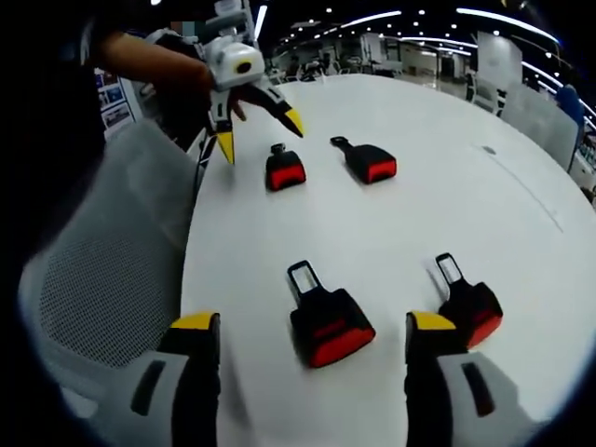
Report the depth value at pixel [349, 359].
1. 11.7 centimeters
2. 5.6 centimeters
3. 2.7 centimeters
1
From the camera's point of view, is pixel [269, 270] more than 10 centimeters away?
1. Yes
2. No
1
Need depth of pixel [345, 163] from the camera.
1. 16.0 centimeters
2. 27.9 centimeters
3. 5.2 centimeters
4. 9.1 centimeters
2
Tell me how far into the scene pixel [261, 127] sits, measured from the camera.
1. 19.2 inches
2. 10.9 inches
1
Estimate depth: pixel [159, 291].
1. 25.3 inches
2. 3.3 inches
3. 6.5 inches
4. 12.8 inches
3
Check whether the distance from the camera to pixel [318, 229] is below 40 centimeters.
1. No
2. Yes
2
